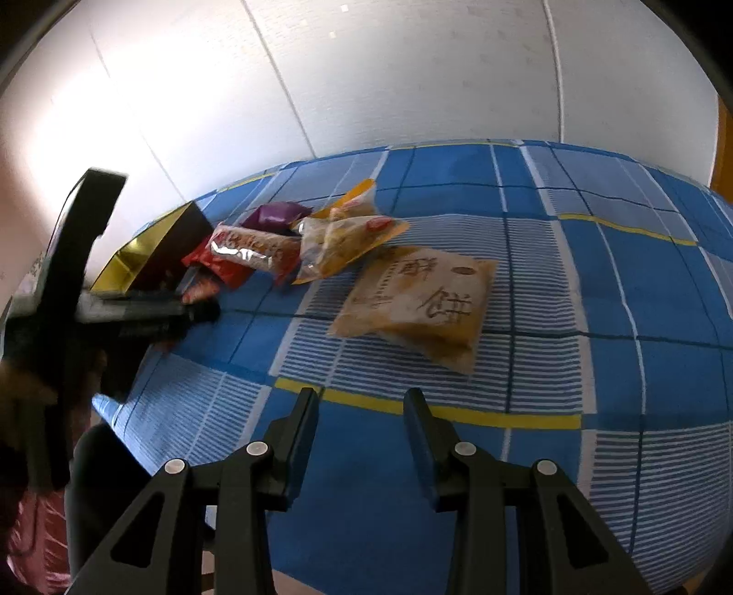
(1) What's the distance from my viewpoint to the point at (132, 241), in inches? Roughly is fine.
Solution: 15in
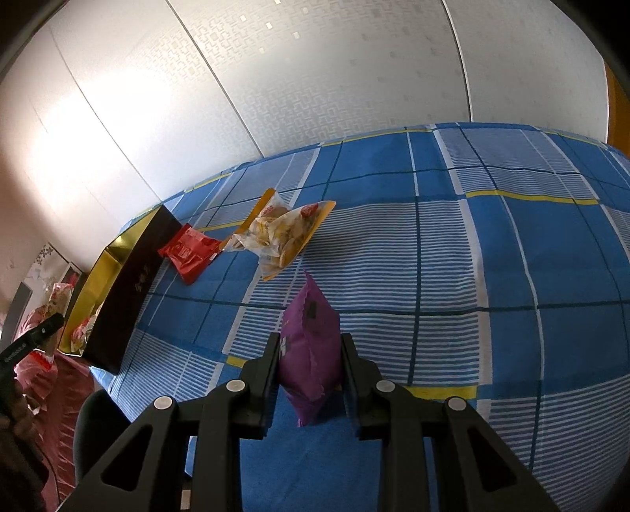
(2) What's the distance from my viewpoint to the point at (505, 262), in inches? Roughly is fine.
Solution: 5in
